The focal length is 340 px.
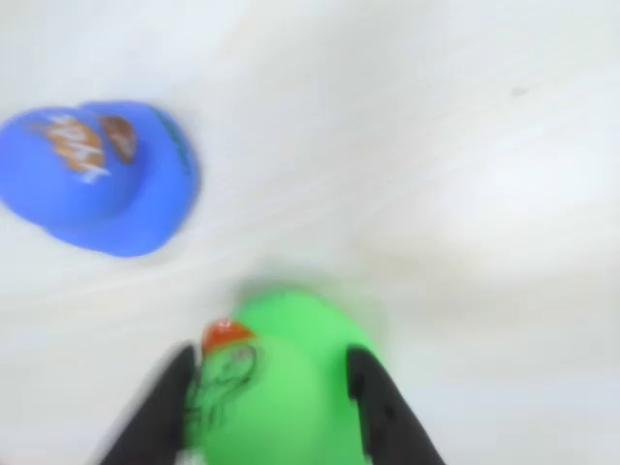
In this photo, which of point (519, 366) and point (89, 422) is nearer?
point (519, 366)

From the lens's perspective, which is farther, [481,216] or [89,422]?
[89,422]

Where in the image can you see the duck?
(276, 382)

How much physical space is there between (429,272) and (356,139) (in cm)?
5.5

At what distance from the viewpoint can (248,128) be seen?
0.138m

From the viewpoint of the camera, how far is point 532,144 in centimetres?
10.9

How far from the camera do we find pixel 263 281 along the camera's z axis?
0.452 feet

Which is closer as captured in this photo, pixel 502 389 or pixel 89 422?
pixel 502 389

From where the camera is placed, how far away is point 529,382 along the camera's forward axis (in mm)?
110

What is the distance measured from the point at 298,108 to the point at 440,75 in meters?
0.051

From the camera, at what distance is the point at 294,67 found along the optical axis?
0.432ft

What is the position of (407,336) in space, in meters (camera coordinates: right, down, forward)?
(0.045, 0.030, 0.121)

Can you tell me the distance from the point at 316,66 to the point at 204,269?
0.093 metres

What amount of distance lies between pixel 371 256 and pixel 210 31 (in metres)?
0.115

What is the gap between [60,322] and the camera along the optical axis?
17.1cm

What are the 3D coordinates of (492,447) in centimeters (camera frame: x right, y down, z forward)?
(7.1, 6.5, 11.3)

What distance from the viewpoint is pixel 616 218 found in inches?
4.00

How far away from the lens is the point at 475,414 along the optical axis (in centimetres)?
11.5
